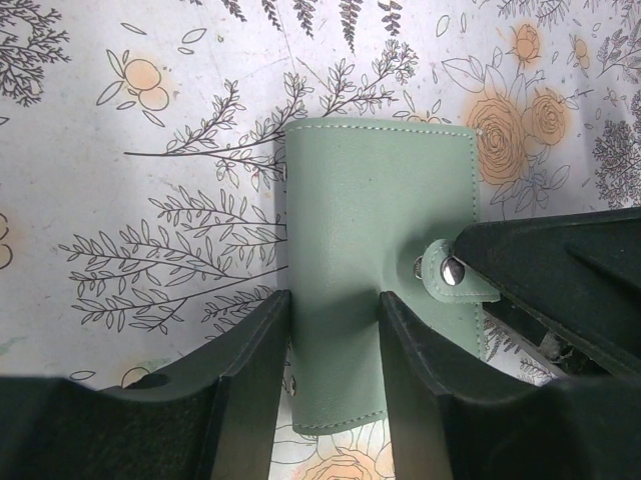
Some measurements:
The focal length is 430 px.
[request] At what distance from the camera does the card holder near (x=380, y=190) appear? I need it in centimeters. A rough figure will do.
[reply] 15cm
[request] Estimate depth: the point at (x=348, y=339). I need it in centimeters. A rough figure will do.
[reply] 15cm
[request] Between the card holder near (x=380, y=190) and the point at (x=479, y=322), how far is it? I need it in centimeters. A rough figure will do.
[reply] 7cm
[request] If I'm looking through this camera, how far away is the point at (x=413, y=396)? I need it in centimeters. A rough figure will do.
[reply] 8cm
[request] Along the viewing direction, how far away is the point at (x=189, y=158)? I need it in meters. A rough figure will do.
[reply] 0.14m
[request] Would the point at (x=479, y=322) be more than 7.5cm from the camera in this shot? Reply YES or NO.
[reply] YES
